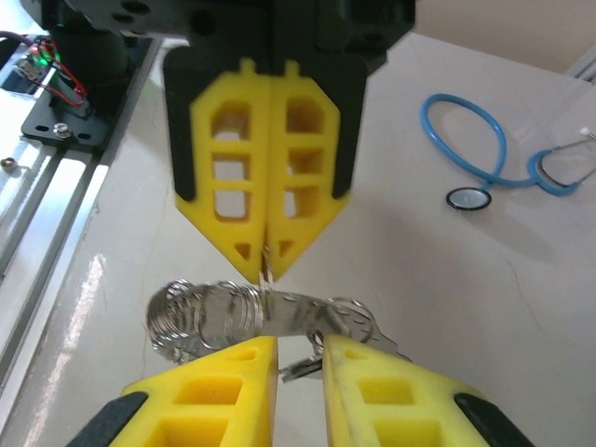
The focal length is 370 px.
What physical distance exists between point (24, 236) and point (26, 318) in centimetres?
6.7

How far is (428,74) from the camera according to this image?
0.530m

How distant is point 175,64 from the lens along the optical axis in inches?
3.39

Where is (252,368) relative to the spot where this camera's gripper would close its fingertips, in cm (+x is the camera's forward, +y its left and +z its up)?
(-2.1, 1.0, 0.5)

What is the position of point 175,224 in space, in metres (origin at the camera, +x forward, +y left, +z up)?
(0.313, 0.103, -0.001)

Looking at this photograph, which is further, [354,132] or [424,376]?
[354,132]

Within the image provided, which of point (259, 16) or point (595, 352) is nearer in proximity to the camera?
point (259, 16)

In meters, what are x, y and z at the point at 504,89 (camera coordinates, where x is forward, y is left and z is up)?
(0.558, -0.320, 0.206)

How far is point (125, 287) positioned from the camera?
0.277 metres

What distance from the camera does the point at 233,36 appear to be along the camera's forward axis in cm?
8.8

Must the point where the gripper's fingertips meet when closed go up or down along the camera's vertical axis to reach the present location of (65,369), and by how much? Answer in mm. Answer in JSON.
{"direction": "down", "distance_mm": 63}

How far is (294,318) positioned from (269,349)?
0.102 ft

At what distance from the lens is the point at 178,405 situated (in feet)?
0.201

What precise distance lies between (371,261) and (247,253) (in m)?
0.248

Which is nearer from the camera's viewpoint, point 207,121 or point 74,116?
point 207,121

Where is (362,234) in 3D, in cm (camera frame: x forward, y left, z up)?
(35.5, -6.4, -1.0)

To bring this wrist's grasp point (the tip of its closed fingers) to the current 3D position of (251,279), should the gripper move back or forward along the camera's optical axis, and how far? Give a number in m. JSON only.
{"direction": "forward", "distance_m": 0.019}

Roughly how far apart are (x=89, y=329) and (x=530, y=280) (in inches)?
15.99

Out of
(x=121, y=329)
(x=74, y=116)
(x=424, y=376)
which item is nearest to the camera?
(x=424, y=376)

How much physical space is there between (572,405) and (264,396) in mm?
370

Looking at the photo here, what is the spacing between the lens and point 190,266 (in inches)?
11.71

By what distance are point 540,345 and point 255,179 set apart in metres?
0.360

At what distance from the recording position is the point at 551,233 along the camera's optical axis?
41.9cm

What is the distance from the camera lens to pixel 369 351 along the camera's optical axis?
0.081 m

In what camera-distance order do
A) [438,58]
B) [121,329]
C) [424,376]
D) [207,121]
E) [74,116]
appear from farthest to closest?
1. [438,58]
2. [74,116]
3. [121,329]
4. [207,121]
5. [424,376]

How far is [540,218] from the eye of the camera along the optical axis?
428 millimetres

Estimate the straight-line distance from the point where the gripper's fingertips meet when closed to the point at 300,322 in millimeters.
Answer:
19
